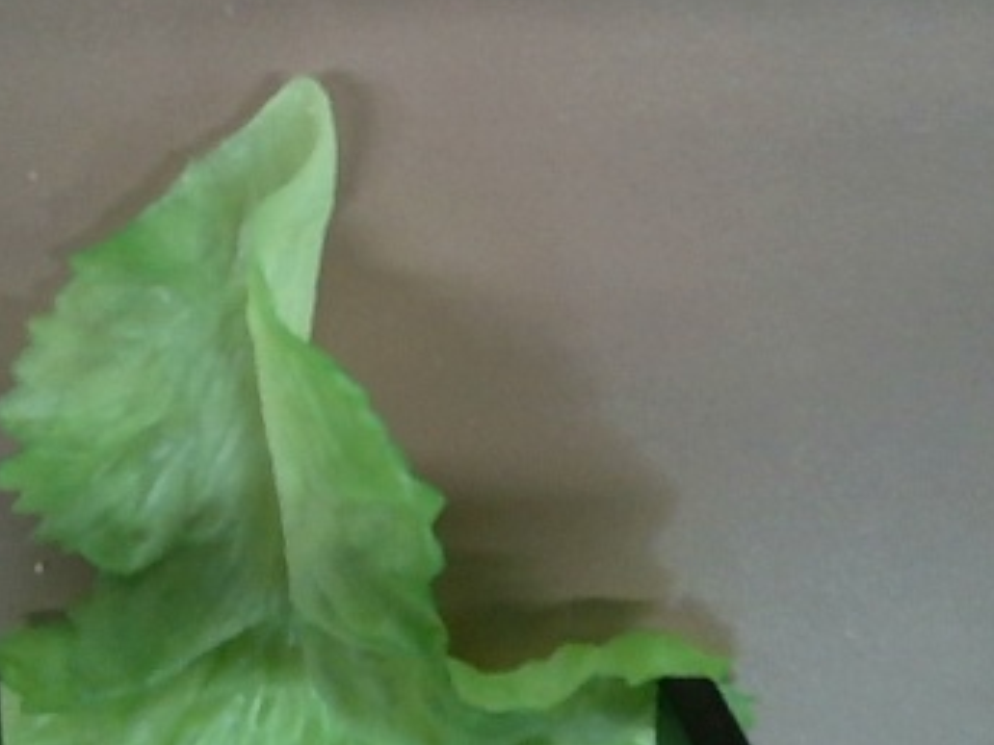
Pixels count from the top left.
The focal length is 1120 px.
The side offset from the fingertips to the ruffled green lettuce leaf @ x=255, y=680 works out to 1.2 centimeters left.
